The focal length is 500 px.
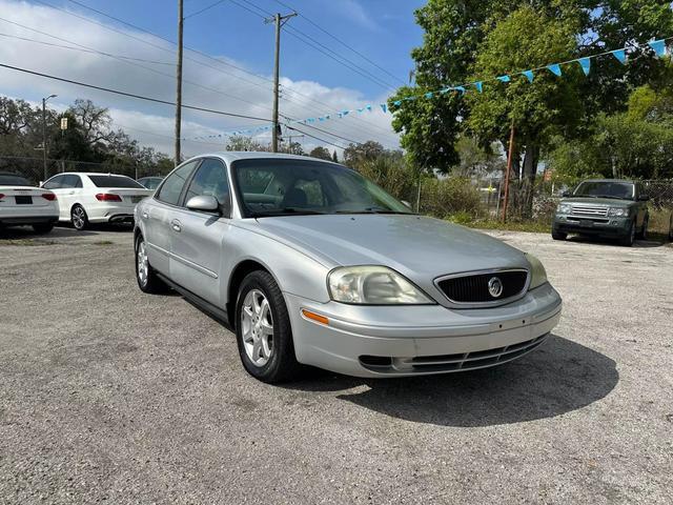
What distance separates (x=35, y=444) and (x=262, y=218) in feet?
5.90

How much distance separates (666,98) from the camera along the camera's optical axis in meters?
32.7

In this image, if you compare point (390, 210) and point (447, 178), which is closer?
point (390, 210)

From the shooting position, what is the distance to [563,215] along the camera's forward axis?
12398mm

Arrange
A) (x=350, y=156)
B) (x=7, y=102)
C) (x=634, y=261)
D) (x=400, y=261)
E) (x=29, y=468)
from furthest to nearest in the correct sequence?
(x=7, y=102), (x=350, y=156), (x=634, y=261), (x=400, y=261), (x=29, y=468)

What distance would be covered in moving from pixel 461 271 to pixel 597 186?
39.0 feet

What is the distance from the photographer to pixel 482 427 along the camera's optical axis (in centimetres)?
260

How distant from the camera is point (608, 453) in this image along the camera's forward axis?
2.38m

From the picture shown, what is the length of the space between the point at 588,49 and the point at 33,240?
844 inches

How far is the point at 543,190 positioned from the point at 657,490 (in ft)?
52.8

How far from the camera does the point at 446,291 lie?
2.63m

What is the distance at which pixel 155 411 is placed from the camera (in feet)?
8.88

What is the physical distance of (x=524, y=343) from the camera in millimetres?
2893

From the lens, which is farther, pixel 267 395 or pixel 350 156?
pixel 350 156

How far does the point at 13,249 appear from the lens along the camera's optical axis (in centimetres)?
846

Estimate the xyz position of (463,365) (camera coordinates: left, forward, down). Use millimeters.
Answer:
(-679, 2656, 606)

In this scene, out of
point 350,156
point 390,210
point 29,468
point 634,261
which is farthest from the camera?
point 350,156

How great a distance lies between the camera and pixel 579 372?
339 cm

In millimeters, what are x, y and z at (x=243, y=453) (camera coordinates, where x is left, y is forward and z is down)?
(436, 2322, 943)

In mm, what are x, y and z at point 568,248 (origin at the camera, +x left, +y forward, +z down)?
(-5160, 11031, -82)

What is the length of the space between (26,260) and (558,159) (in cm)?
3499

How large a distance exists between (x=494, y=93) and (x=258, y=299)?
51.7ft

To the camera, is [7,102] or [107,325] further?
[7,102]
